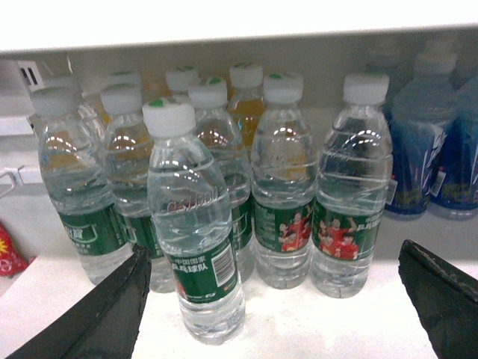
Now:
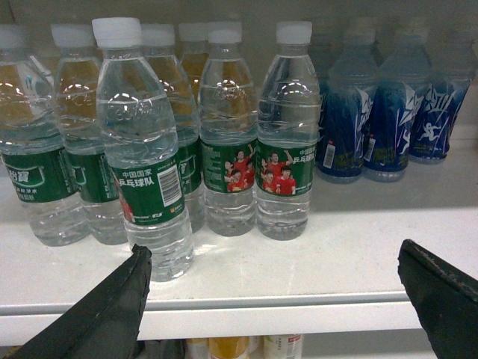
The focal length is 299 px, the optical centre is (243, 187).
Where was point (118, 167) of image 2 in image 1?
[171, 254]
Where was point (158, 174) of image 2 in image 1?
[212, 259]
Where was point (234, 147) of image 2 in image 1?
[291, 210]
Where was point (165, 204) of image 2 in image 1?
[218, 284]
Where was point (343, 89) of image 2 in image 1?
[411, 123]
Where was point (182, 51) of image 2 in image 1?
[233, 95]
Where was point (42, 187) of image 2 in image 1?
[95, 242]
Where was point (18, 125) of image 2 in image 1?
[73, 188]
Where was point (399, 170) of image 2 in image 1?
[472, 208]
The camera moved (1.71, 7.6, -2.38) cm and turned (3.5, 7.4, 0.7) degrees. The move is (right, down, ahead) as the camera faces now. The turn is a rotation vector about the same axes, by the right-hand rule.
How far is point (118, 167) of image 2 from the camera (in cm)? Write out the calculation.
Same point in image 1: (171, 254)
Lens distortion: small
With the camera's turn undone = (171, 254) rotated by (-3.5, -7.4, -0.7) degrees = (128, 278)
Disparity in y = 278 - 167 = 111 px
Pixels from centre = 278 - 187 = 91 px
Depth = (focal length × move down - pixels from centre × move ahead) / disparity = (299 × 7.6 - 91 × (-2.38)) / 111 = (2272.4 - (-216.58)) / 111 = 2488.98 / 111 = 22.4 cm
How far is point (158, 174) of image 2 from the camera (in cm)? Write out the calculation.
Same point in image 1: (212, 259)
Lens distortion: small
With the camera's turn undone = (212, 259) rotated by (-3.5, -7.4, -0.7) degrees = (172, 281)
Disparity in y = 281 - 174 = 107 px
Pixels from centre = 281 - 187 = 94 px
Depth = (focal length × move down - pixels from centre × move ahead) / disparity = (299 × 7.6 - 94 × (-2.38)) / 107 = (2272.4 - (-223.72)) / 107 = 2496.12 / 107 = 23.3 cm
